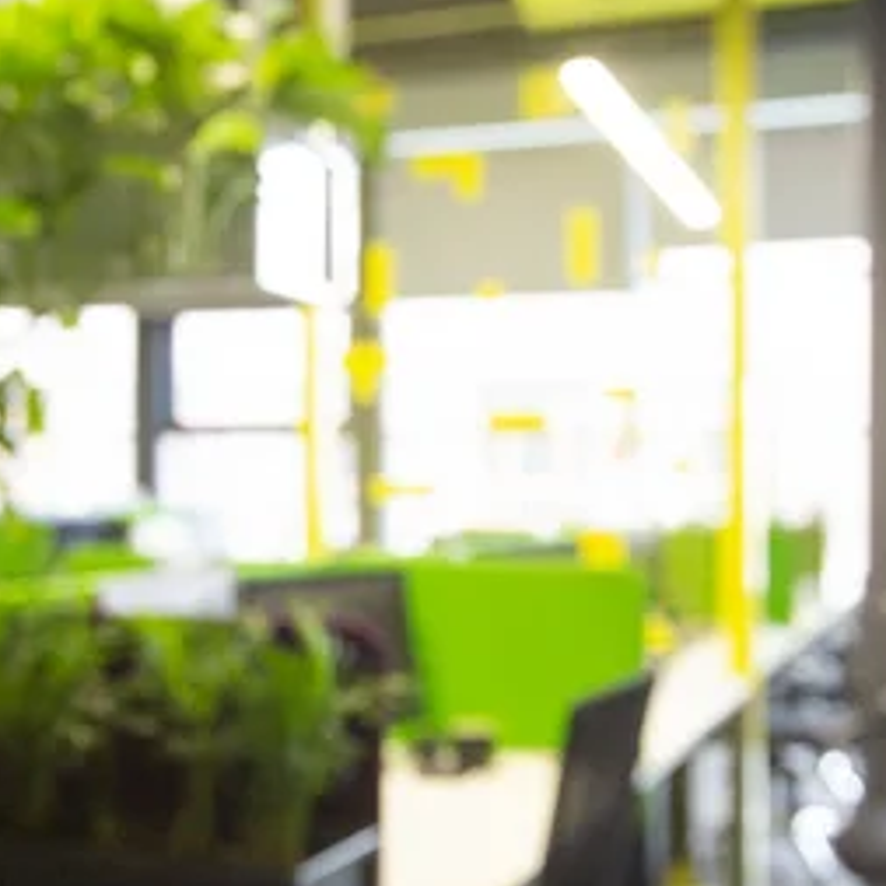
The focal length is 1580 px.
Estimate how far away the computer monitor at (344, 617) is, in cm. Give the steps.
Edge pixels: (238, 608), (407, 609)
Actual size ~ 37.9 cm
Size in the image = sqrt((407 - 238)**2 + (609 - 608)**2) = 169 px
Depth = focal length * actual size / size in the image = 1580 * 37.9 / 169 = 354.3 cm
